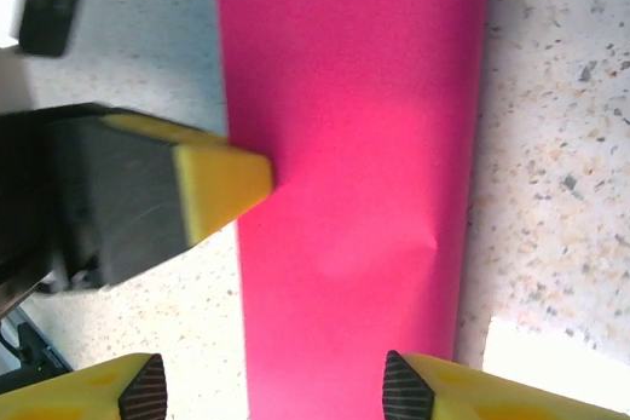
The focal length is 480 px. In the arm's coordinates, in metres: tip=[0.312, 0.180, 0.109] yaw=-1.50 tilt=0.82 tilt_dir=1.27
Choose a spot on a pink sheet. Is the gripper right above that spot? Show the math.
Pink sheet: pixel (353, 50)
Going straight down, the gripper lands at: (471, 264)
Error right in the picture ≈ -0.030 m
Error up in the picture ≈ 0.069 m
Picture right, in the arm's axes = (cos(yaw), sin(yaw)) = (cos(-1.50), sin(-1.50)) = (0.071, -0.997)
Picture up, in the arm's axes = (-sin(yaw), cos(yaw)) = (0.997, 0.071)
Move = error right × picture right + error up × picture up = -0.030 × (0.071, -0.997) + 0.069 × (0.997, 0.071) = (0.067, 0.035) m
Goal = tip + move = (0.312, 0.180) + (0.067, 0.035) = (0.379, 0.215) m
Distance to move = √(0.067² + 0.035²) = 0.076 m
Lined up (within 0.02 m)? 0.076 ≥ 0.02, so no
